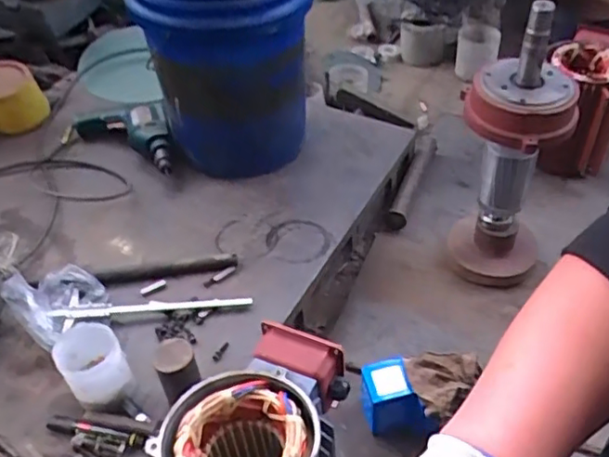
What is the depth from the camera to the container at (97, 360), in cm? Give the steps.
Opposite edges: (72, 327), (117, 403)
True size parallel to the image plane ≈ 11.4 cm
Size in the image = √((117 - 72)² + (403 - 327)²) = 88 px
Focal length ≈ 620 px
Depth = focal length · true size / size in the image = 620 · 11.4 / 88 = 80.3 cm
